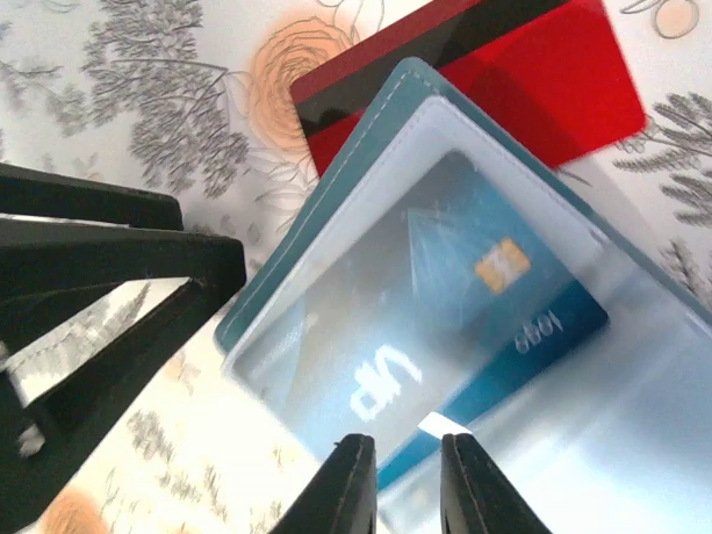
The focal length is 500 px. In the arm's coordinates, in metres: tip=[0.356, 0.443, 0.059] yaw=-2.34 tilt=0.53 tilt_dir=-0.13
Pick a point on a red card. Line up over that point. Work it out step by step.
Red card: pixel (527, 55)
Where the gripper would land: (458, 415)
Error right in the picture ≈ 0.016 m
Error up in the picture ≈ 0.090 m
Picture right, in the arm's axes = (cos(yaw), sin(yaw)) = (cos(-2.34), sin(-2.34)) = (-0.696, -0.718)
Picture up, in the arm's axes = (-sin(yaw), cos(yaw)) = (0.718, -0.696)
Move = error right · picture right + error up · picture up = 0.016 · (-0.696, -0.718) + 0.090 · (0.718, -0.696) = (0.053, -0.074) m
Target = tip + move = (0.356, 0.443) + (0.053, -0.074) = (0.409, 0.369) m
Length of the move = √(0.053² + (-0.074)²) = 0.091 m
Already lined up (within 0.02 m)? 0.091 ≥ 0.02, so no
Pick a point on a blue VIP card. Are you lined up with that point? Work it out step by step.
Blue VIP card: pixel (448, 307)
Where the gripper would land: (458, 415)
Error right in the picture ≈ -0.001 m
Error up in the picture ≈ 0.027 m
Picture right, in the arm's axes = (cos(yaw), sin(yaw)) = (cos(-2.34), sin(-2.34)) = (-0.696, -0.718)
Picture up, in the arm's axes = (-sin(yaw), cos(yaw)) = (0.718, -0.696)
Move = error right · picture right + error up · picture up = -0.001 · (-0.696, -0.718) + 0.027 · (0.718, -0.696) = (0.020, -0.018) m
Target = tip + move = (0.356, 0.443) + (0.020, -0.018) = (0.376, 0.425) m
Length of the move = √(0.020² + (-0.018)²) = 0.027 m
Lined up (within 0.02 m)? 0.027 ≥ 0.02, so no
